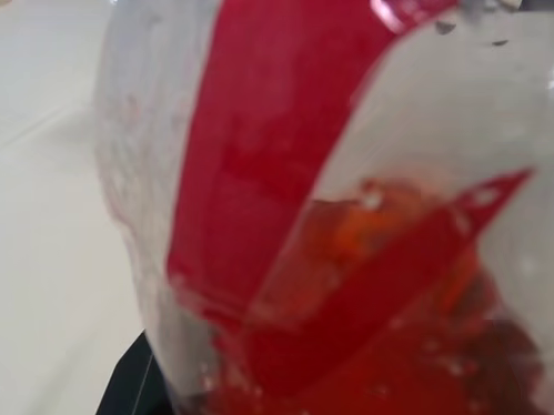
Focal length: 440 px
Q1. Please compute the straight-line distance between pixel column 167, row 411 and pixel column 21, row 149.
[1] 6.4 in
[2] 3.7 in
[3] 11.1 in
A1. [3]

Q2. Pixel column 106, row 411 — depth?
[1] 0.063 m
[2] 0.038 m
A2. [1]

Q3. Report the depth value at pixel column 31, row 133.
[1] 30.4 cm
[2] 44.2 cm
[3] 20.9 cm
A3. [1]

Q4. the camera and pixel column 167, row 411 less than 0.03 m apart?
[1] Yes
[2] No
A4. [2]

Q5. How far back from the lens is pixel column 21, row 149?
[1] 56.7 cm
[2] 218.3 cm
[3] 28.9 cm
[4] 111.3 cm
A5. [3]

